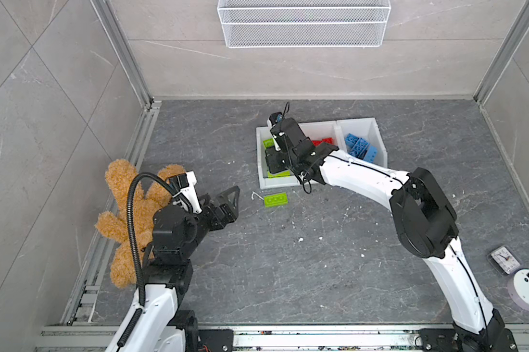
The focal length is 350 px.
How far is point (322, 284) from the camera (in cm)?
84.0
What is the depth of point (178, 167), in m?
0.97
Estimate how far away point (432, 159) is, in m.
1.08
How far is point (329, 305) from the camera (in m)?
0.81
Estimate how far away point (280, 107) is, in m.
1.21
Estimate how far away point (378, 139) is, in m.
1.03
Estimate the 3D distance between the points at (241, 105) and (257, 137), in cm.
22.8
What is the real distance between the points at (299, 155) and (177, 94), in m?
0.69
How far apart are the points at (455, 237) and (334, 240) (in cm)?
36.4
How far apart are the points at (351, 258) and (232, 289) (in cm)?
30.0
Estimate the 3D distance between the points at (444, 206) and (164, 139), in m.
0.87
